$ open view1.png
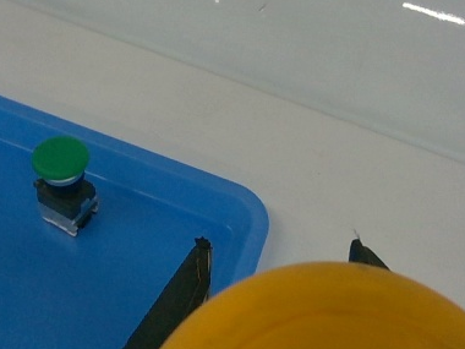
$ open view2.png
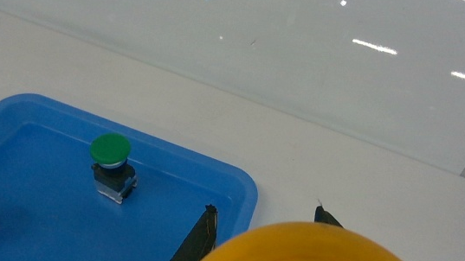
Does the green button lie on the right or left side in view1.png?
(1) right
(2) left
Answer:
(2)
